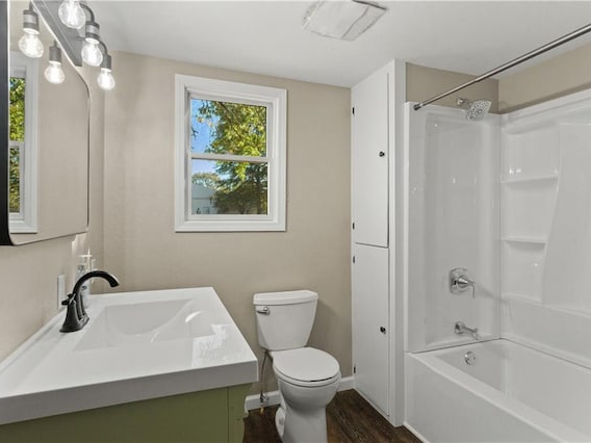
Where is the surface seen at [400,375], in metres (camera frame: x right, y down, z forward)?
(0.67, 0.99, 2.16)

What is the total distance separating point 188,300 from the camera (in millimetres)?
1705

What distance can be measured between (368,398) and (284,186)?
1.63 m

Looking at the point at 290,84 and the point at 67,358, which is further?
the point at 290,84

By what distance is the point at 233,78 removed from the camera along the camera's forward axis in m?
2.32

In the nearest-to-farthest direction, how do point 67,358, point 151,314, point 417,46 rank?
point 67,358, point 151,314, point 417,46

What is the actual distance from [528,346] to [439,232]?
0.95 metres

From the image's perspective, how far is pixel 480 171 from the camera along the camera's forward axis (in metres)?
2.44

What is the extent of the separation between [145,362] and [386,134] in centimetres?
192

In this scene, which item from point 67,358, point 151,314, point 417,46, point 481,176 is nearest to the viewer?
point 67,358

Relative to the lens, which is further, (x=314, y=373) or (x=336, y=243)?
(x=336, y=243)

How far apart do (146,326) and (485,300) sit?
7.37 ft

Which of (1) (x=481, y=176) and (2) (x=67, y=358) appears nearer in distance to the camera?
(2) (x=67, y=358)

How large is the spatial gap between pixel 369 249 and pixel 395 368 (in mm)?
790

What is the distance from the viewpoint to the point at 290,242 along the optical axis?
2.46 meters

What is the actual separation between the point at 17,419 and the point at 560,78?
3.07m

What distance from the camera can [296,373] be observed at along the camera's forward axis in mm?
1862

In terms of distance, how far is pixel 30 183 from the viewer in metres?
1.02

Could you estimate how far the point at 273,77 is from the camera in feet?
7.93

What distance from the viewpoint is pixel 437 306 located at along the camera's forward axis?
229cm

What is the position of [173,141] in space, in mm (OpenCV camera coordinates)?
(-791, -515, 2166)

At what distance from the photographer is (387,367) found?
2195 millimetres

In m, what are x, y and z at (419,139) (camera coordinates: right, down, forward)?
(0.82, -0.54, 2.22)
